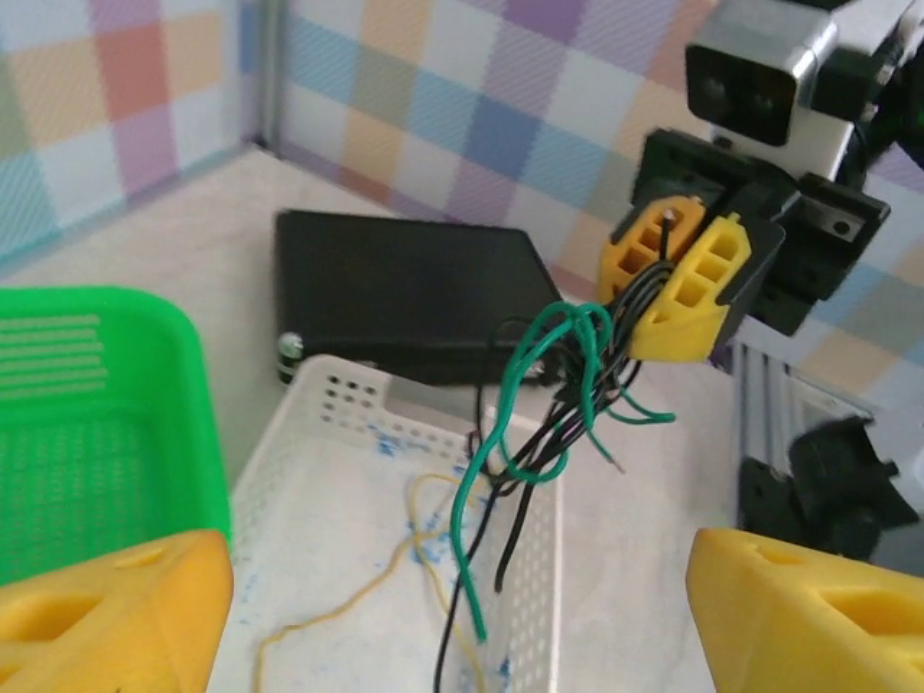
Operator: Is the tool center point of the end effector to the right of the green basket near (110, 454)?
Robot: Yes.
Operator: What's the sideways direction that gets the gripper in line with the white basket near (335, 462)?
Robot: Left.
